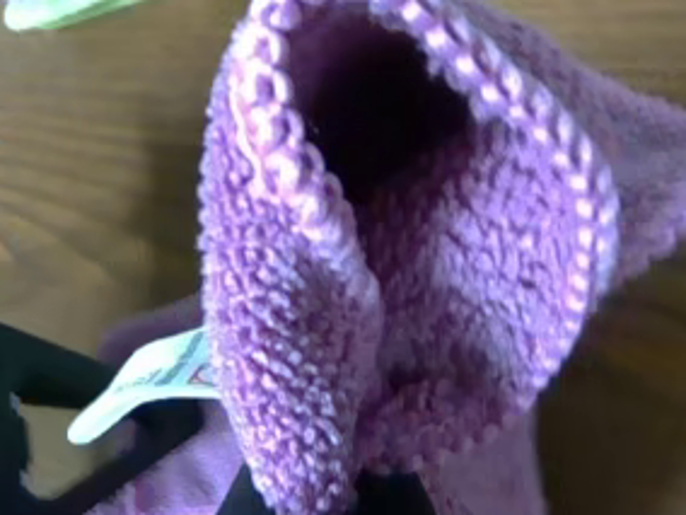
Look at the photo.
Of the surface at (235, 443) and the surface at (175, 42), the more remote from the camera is the surface at (175, 42).
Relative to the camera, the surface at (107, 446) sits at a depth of 0.261 m.
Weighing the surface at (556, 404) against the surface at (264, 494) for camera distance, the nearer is the surface at (264, 494).
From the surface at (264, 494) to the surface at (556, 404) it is 0.153 m.
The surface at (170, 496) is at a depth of 0.248 m.
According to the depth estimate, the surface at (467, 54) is 0.069 m from the camera.
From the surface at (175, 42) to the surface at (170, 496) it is 0.194 m.
